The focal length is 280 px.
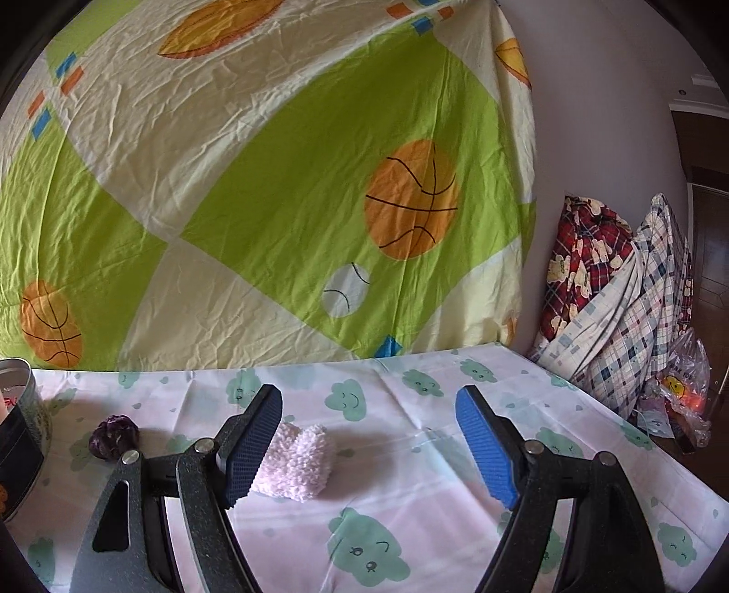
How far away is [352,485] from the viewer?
18.8 cm

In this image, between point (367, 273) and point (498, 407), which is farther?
point (367, 273)

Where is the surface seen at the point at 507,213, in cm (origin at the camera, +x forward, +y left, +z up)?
(35.6, -20.5, 14.7)

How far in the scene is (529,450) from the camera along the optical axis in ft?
0.218

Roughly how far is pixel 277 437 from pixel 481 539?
0.170 meters

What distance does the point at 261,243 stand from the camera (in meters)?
0.306

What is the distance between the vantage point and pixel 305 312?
1.147ft

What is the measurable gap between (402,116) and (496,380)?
371 millimetres

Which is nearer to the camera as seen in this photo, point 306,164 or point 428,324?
point 306,164

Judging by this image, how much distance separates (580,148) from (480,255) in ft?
1.538

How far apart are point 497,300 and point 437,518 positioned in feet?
1.077

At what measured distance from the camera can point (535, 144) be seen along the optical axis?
33.1 centimetres

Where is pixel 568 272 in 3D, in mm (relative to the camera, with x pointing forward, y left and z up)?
(447, -399, 83)

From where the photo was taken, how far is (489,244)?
375 mm

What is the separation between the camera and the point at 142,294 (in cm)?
26.1

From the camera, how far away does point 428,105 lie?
0.979 ft

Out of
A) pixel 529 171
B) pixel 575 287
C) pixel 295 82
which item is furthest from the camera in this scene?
pixel 575 287
